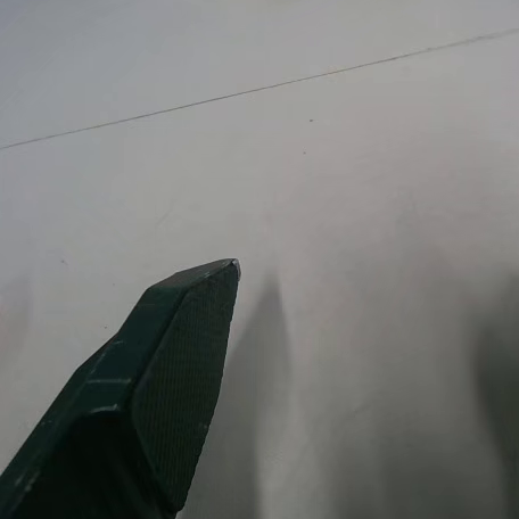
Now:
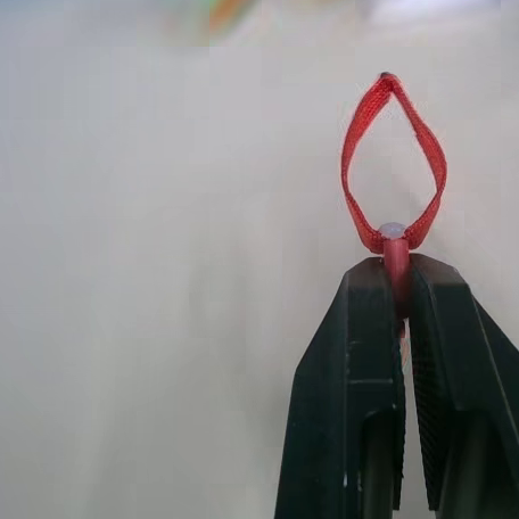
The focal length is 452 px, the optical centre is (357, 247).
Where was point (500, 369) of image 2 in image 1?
on the gripper
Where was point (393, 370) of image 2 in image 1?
on the gripper
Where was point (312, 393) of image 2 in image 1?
on the gripper
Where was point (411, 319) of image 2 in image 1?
on the gripper
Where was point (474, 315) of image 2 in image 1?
on the gripper
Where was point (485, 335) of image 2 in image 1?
on the gripper
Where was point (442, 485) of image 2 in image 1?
on the gripper
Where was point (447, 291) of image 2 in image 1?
on the gripper
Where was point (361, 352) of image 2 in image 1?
on the gripper
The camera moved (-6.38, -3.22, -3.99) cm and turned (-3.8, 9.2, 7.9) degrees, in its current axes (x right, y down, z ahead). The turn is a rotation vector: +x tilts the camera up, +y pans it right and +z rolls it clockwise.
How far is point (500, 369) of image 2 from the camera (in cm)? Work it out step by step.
Match in image 1: it moves with the camera, so can't triangulate
Estimated depth ~ 6.4 cm
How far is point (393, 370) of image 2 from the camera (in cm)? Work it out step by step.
Match in image 1: it moves with the camera, so can't triangulate
Estimated depth ~ 6.3 cm
